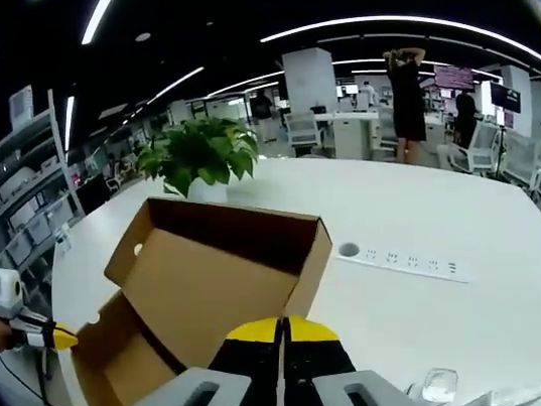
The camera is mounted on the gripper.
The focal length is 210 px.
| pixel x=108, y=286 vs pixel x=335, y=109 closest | Pixel x=108, y=286. |
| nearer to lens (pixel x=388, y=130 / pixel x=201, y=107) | Pixel x=388, y=130. |
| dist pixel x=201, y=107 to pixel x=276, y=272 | 623 cm. |
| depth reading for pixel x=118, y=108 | 439 cm. |
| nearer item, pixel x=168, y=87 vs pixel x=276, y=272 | Pixel x=276, y=272. |
